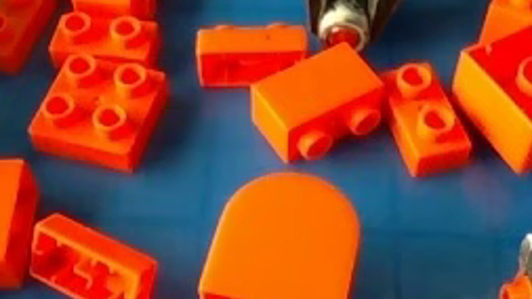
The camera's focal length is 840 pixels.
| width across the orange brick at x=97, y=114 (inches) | 1.2 |
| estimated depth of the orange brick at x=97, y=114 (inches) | 8.8 |
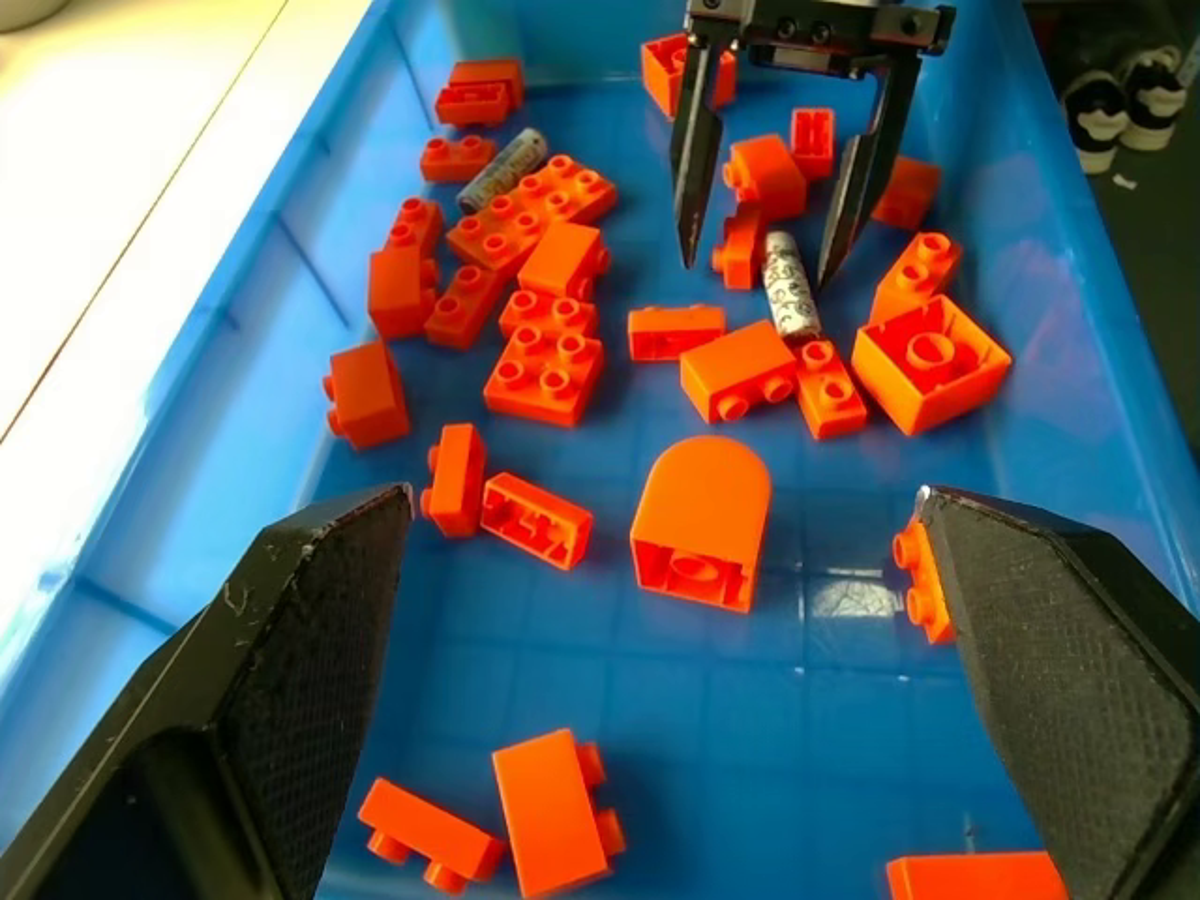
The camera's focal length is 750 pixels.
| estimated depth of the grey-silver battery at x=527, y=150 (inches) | 11.4 |
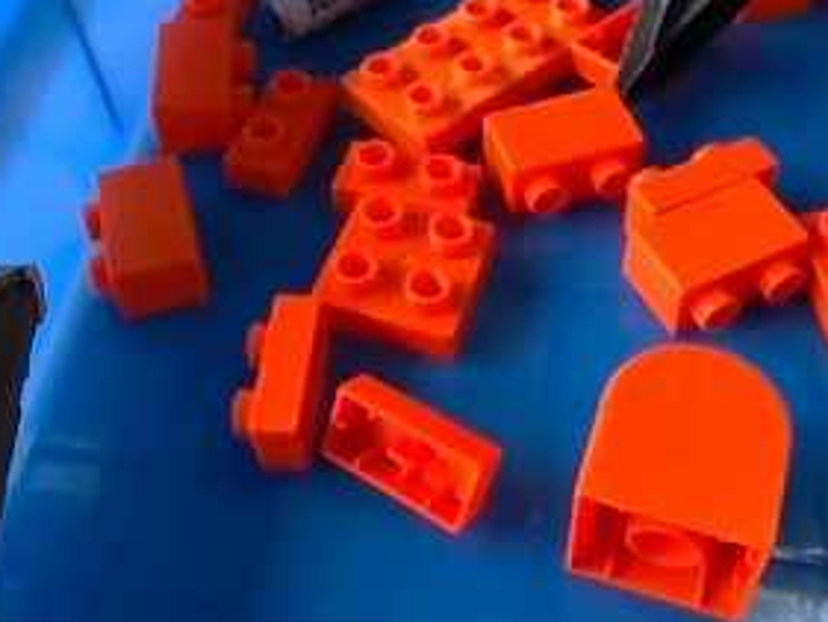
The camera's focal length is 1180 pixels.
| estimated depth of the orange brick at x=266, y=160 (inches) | 10.1 |
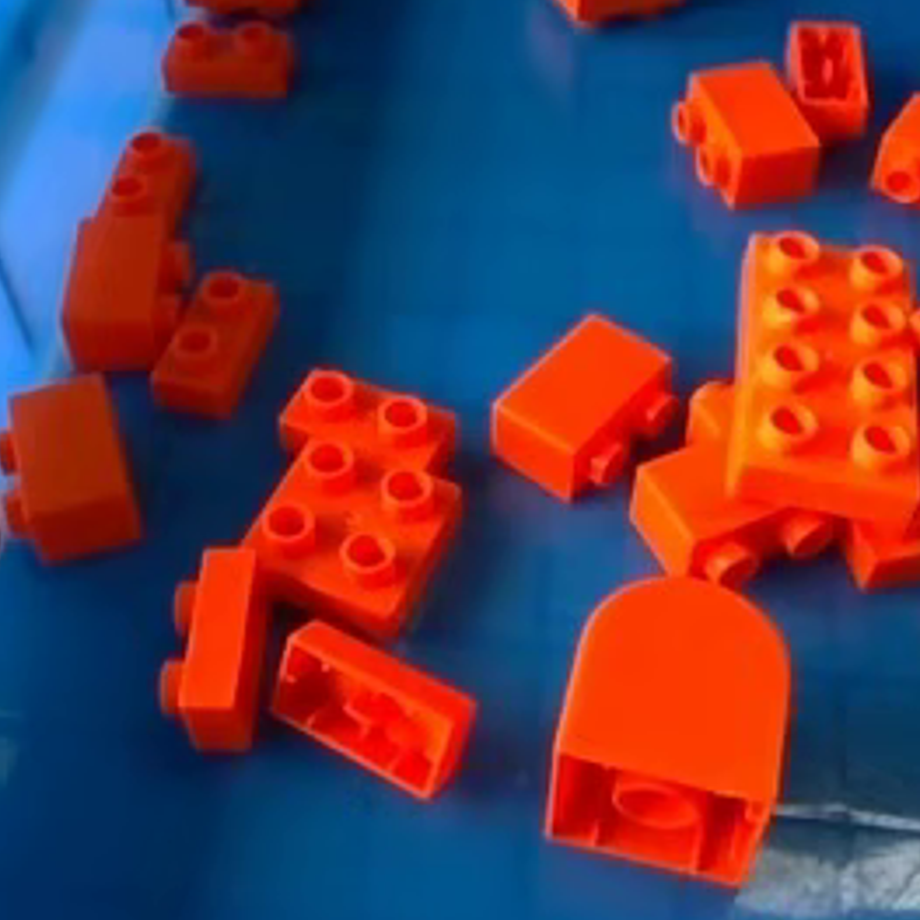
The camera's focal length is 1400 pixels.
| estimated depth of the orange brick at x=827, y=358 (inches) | 9.6 |
